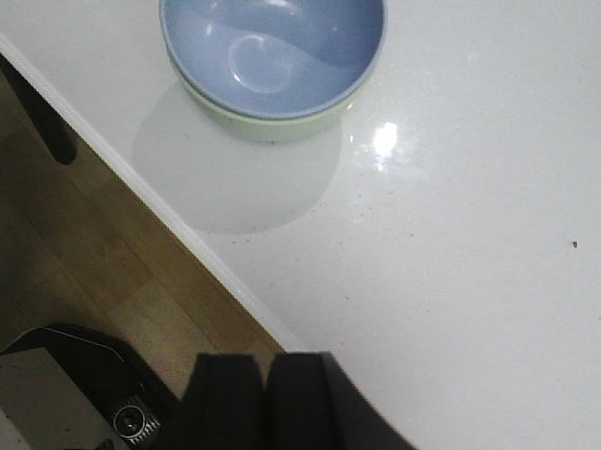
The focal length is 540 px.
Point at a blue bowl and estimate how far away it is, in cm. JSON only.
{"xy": [266, 59], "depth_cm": 37.4}
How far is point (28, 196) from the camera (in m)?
1.221
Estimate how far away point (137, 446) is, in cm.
88.1
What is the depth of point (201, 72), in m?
0.352
